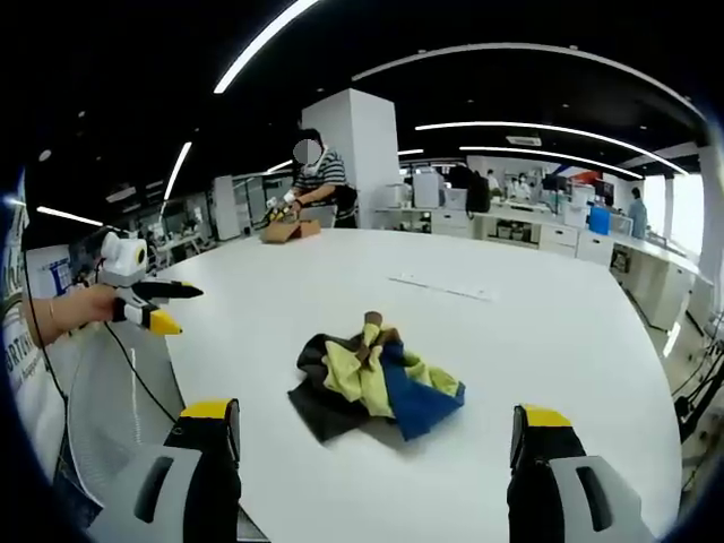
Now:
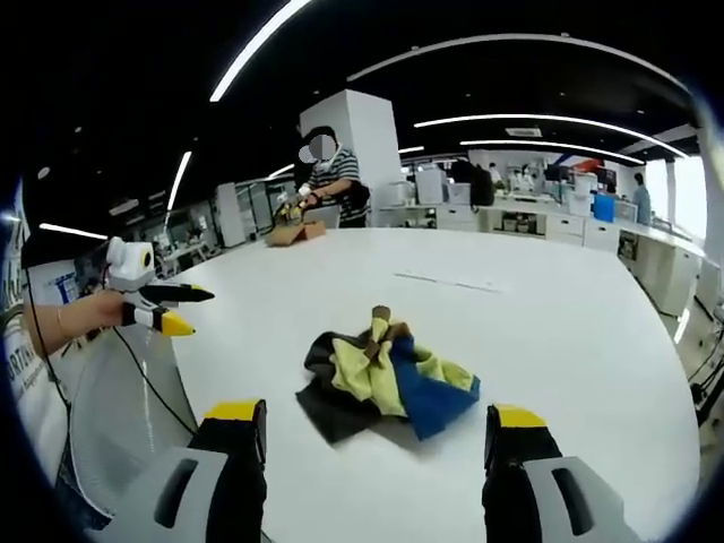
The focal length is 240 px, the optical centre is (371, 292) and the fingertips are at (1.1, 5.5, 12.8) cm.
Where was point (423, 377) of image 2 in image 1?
[411, 381]
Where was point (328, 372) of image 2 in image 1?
[320, 373]
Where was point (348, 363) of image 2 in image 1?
[340, 365]
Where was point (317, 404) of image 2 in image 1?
[309, 403]
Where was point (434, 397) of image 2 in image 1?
[421, 401]
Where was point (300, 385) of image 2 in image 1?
[292, 384]
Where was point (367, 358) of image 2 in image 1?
[358, 360]
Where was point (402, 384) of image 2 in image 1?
[390, 387]
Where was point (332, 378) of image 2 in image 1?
[323, 379]
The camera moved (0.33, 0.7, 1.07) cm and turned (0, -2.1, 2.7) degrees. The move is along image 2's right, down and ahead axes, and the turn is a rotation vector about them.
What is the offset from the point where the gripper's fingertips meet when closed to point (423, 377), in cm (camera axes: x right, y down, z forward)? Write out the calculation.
Match in image 1: (411, 381)
Lens distortion: small
With the camera's turn undone = (411, 381) rotated by (0, 2.1, -2.7) degrees = (424, 379)
Parallax in y = 379 - 377 = 2 px, too small to triangulate
Estimated depth ≈ 24.3 cm
Right of the camera ≈ 5.6 cm
Down from the camera ≈ 9.1 cm
Offset = (right, down, depth) - fingertips = (5.6, 9.1, 24.3) - (1.1, 5.5, 12.8) = (4.5, 3.6, 11.5) cm
Would the fingertips close on that exact spot? no
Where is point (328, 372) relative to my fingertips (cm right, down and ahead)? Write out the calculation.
Match in image 1: (320, 373)
Lens distortion: small
With the camera's turn undone = (320, 373) rotated by (0, 2.1, -2.7) degrees = (333, 375)
Parallax in x = 333 - 328 = 5 px, too small to triangulate
Estimated depth ≈ 27.0 cm
Right of the camera ≈ -5.1 cm
Down from the camera ≈ 9.5 cm
Offset = (right, down, depth) - fingertips = (-5.1, 9.5, 27.0) - (1.1, 5.5, 12.8) = (-6.2, 4.0, 14.2) cm
Would the fingertips close on that exact spot? no
